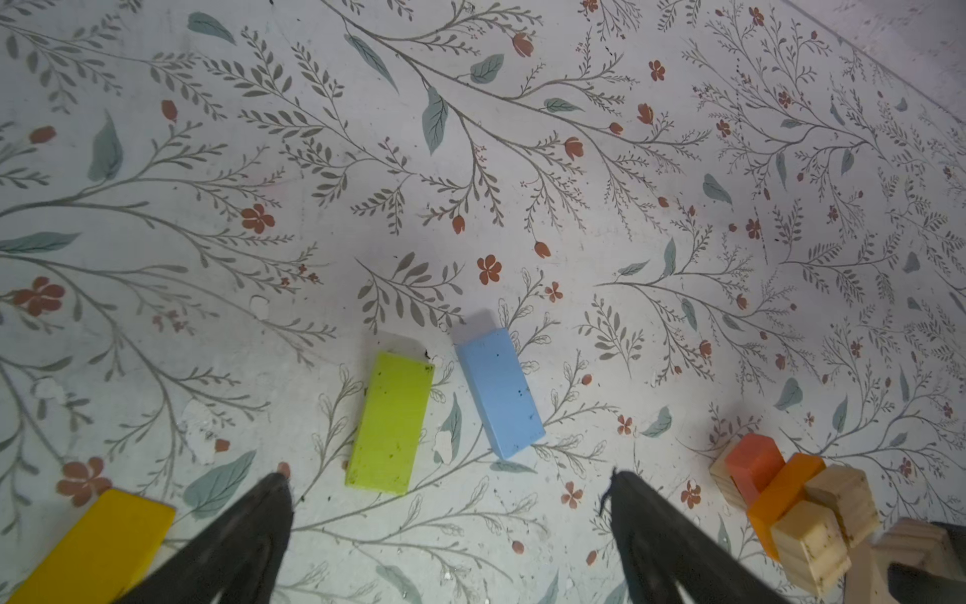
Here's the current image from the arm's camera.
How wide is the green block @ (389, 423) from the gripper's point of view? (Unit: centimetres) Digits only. 3.1
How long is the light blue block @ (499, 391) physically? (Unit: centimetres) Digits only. 6.2
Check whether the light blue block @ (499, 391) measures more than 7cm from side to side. No
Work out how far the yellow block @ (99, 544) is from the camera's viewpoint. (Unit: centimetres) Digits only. 13.2
